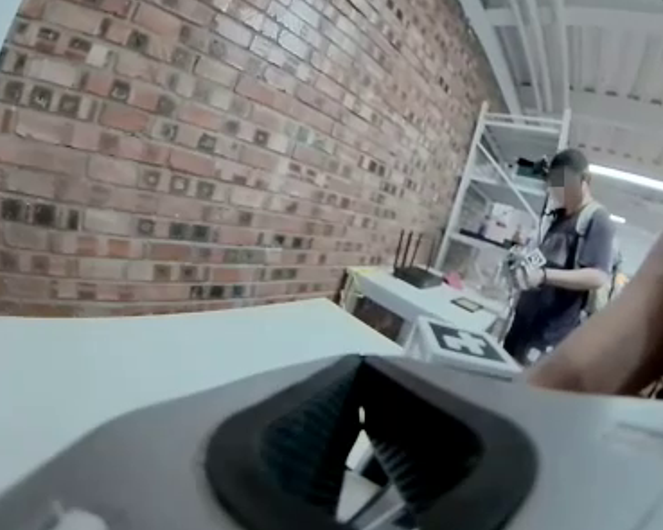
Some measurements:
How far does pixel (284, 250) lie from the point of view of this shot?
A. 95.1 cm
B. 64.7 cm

A

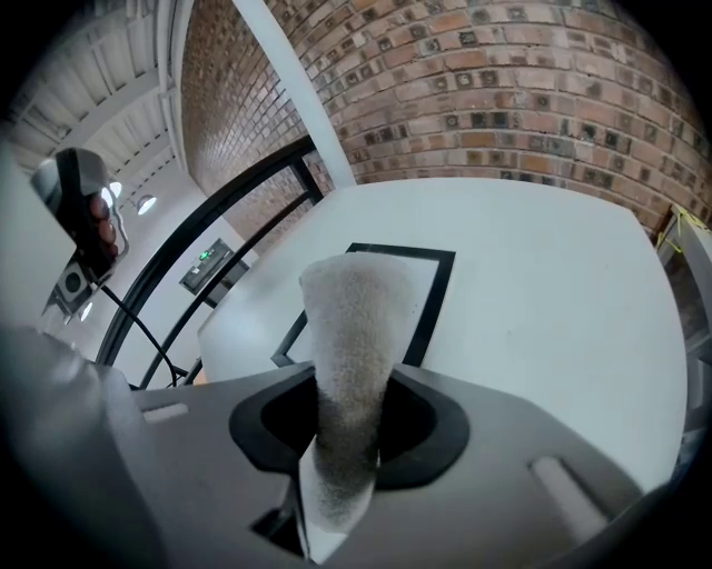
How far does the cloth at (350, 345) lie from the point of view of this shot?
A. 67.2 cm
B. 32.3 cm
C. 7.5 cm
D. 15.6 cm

C

